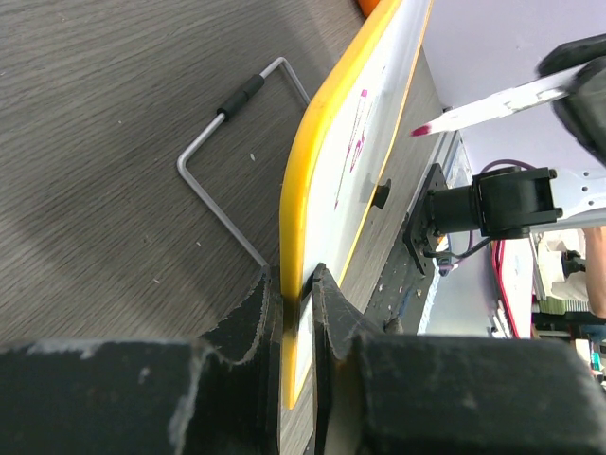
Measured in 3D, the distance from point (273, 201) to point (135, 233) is 11 centimetres.
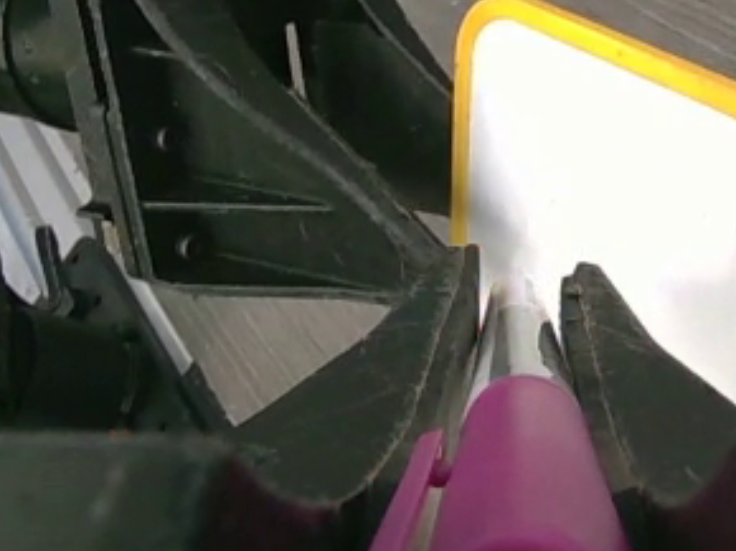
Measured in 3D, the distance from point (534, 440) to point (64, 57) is 20 centimetres.
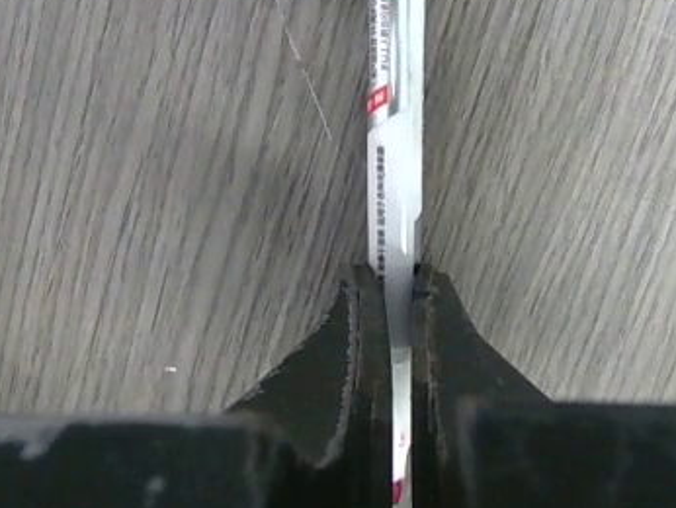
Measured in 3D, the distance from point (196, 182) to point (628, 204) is 9 centimetres.
